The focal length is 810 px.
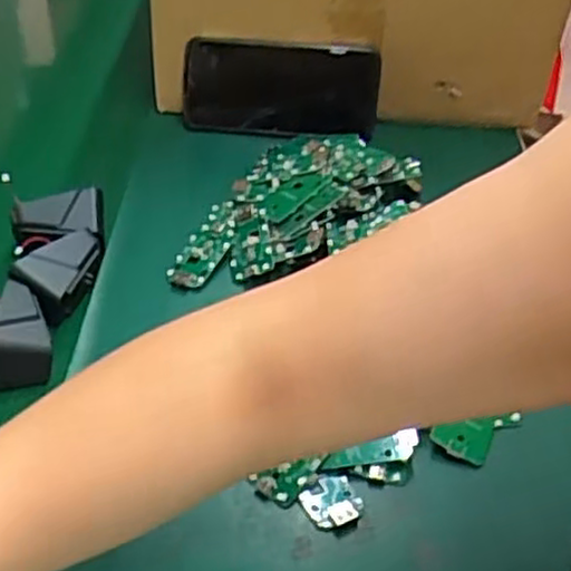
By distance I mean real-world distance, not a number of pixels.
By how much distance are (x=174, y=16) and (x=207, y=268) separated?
327 millimetres

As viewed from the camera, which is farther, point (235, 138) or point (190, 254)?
point (235, 138)

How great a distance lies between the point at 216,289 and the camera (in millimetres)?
571

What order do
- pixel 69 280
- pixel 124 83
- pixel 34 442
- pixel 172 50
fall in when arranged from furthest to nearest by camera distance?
pixel 124 83
pixel 172 50
pixel 69 280
pixel 34 442

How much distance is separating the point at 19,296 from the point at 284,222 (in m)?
0.196

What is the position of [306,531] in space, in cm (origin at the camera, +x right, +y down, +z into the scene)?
(1.1, 13.0, 42.7)

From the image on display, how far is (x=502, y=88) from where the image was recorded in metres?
0.762

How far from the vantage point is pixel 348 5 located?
2.248 ft

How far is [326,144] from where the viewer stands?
0.648m

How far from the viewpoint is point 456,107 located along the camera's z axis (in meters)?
0.768

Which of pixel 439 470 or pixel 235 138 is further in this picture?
pixel 235 138

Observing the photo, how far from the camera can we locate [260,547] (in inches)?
16.57

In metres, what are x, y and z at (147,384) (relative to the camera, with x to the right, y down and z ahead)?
(-0.054, 0.039, 0.316)

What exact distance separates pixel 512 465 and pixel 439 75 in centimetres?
41.0

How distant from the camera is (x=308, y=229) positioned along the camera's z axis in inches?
23.15

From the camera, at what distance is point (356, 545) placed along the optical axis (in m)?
0.424

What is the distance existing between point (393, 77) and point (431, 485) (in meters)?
0.416

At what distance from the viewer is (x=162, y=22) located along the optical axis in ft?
2.590

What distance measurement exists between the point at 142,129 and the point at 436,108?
27.5 cm

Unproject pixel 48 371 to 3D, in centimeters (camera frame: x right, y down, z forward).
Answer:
(-14.8, 5.4, 50.0)

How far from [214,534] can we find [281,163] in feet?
1.050

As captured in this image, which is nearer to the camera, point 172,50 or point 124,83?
point 172,50

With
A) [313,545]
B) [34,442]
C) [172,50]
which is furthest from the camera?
[172,50]
